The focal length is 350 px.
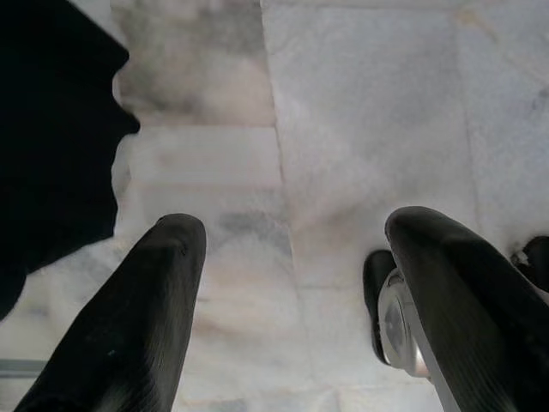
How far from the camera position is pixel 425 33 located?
598 millimetres

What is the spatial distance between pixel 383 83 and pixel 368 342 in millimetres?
457

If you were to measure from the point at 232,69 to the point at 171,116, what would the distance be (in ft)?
0.492

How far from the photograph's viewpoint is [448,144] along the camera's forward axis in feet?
1.944

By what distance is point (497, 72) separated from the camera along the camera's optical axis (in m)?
0.582

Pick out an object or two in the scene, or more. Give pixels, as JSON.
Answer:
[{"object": "dark mass", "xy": [51, 137]}]

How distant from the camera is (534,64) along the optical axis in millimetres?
574

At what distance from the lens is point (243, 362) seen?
654 mm

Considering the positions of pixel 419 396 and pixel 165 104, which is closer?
pixel 419 396

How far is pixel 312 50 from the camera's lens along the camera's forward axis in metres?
0.628

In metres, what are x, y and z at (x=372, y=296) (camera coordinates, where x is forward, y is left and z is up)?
(0.583, -0.160, -0.153)

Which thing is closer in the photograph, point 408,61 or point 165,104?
point 408,61

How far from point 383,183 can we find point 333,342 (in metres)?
0.298

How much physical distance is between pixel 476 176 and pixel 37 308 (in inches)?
35.56

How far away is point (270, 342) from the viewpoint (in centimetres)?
64.4

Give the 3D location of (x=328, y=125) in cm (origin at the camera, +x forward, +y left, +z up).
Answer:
(62.1, -9.0, 14.3)

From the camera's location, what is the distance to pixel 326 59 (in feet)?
2.046
